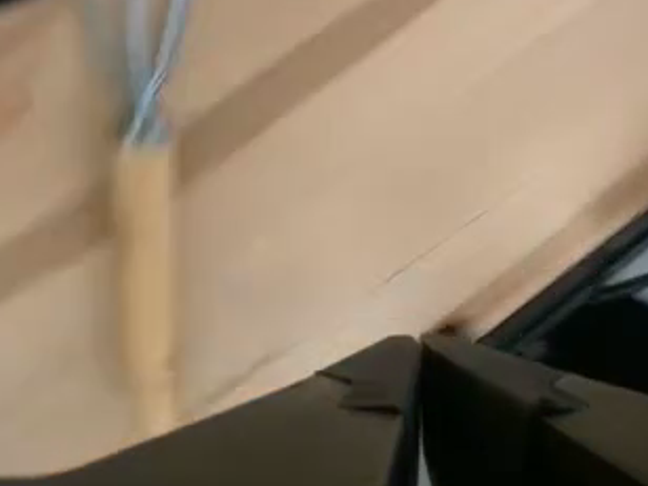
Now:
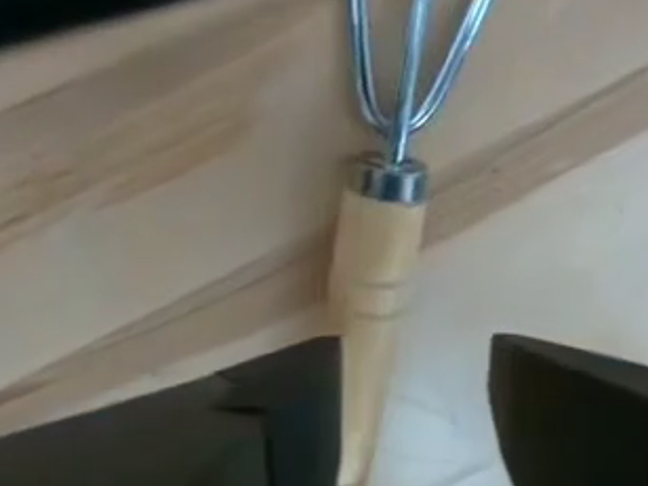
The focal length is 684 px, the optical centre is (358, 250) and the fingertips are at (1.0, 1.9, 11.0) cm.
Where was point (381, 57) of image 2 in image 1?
[121, 43]
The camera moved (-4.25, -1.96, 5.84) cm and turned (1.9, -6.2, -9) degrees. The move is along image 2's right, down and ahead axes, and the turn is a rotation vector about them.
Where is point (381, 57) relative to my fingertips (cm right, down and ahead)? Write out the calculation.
Match in image 1: (121, 43)
Lens distortion: small
Corrected for the turn = (121, 43) rotated by (-1.9, 6.2, 9) degrees = (235, 45)
Parallax in x = 235 − 381 = -146 px
Pixels from centre = 235 − 358 = -123 px
Depth = (focal length × move right − pixels from centre × move ahead) ÷ parallax = (684 × (-4.25) − (-123) × 5.84) ÷ (-146) = (-2907 − (-718.32)) ÷ (-146) = -2188.68 ÷ (-146) = 15.0 cm
Right of the camera = (x − centre x) × depth ÷ focal length = (381 − 358) × 15.0 ÷ 684 = 0.5 cm
Down from the camera = (y − centre y) × depth ÷ focal length = (57 − 250) × 15.0 ÷ 684 = -4.2 cm
Offset = (right, down, depth) − fingertips = (0.5, -4.2, 15.0) − (1.0, 1.9, 11.0) = (-0.5, -6.1, 4.0) cm
Would the fingertips close on that exact spot? no
